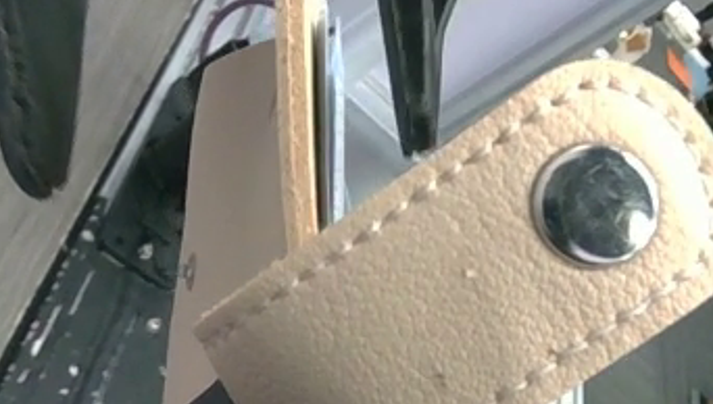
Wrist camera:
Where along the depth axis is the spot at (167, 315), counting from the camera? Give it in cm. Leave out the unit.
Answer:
64.7
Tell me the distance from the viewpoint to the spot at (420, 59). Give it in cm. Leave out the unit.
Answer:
14.3
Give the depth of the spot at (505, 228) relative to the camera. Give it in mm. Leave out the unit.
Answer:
72
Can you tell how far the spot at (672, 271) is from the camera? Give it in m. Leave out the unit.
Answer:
0.071
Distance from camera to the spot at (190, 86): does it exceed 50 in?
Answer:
No.
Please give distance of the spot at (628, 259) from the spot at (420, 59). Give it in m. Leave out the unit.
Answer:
0.077
